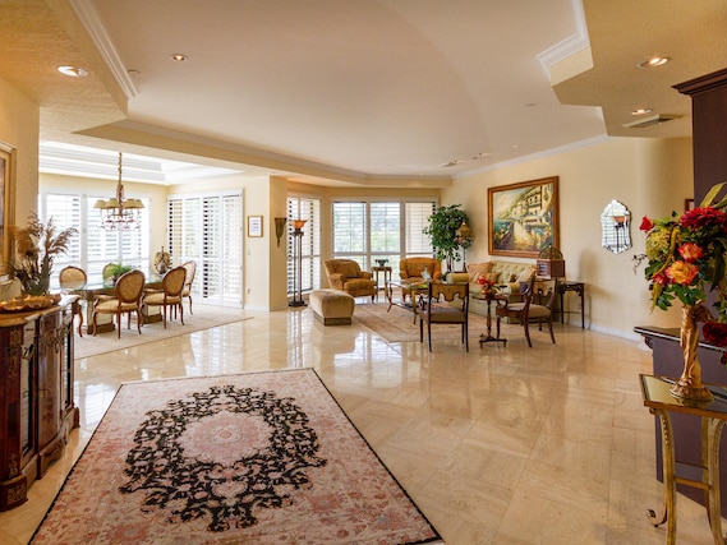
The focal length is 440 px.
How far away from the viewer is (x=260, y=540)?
6.79 feet

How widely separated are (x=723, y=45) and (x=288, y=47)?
2.99 m

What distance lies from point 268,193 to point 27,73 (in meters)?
6.00

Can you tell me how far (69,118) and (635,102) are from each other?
5216mm

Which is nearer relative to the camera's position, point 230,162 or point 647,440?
point 647,440

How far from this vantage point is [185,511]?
7.50ft

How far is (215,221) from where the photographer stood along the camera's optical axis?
9.56 metres

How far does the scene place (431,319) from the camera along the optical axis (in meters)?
5.68

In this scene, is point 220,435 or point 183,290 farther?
point 183,290

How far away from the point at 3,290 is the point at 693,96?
15.4ft

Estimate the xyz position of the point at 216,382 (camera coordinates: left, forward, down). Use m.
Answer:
(1.48, 4.41, 1.11)

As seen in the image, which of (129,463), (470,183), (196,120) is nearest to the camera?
(129,463)

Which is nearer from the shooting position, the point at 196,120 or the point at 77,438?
the point at 77,438

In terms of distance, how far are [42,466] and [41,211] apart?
282 inches

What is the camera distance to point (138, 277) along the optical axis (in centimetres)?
656

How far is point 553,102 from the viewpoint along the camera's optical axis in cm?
506

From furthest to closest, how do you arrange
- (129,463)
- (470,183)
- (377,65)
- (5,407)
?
1. (470,183)
2. (377,65)
3. (129,463)
4. (5,407)

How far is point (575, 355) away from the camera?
18.3ft

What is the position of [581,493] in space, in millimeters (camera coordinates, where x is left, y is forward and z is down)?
(-1223, 2539, 1241)

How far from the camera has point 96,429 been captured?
3275mm

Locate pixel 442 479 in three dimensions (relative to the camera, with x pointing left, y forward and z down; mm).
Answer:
(-469, 2661, 1234)

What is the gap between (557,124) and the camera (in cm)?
611

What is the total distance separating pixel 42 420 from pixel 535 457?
10.3ft
